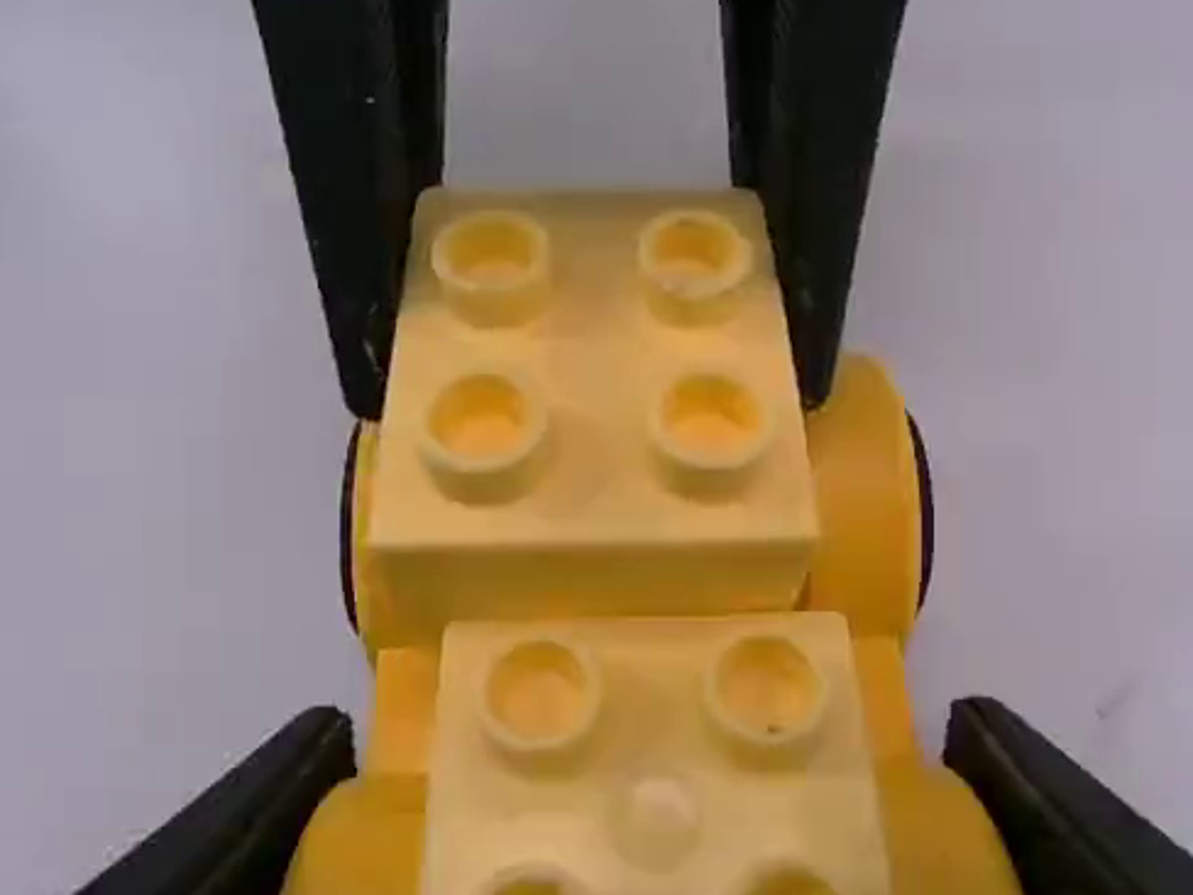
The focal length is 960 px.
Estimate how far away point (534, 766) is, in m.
0.066
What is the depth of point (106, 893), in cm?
6.0
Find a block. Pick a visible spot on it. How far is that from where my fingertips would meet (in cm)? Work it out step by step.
Where the fingertips would meet: at (660, 759), depth ≈ 9.5 cm
Block: at (653, 793), depth ≈ 6.6 cm
Ahead = object depth - fingertip depth = 6.6 - 9.5 = -2.9 cm
Right of the fingertips ≈ -0.1 cm
Down from the fingertips ≈ -0.8 cm
Straight-line distance = √(ahead² + right² + down²) = √((-2.9)² + (-0.1)² + (-0.8)²) = 3.0 cm
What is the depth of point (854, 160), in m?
0.080
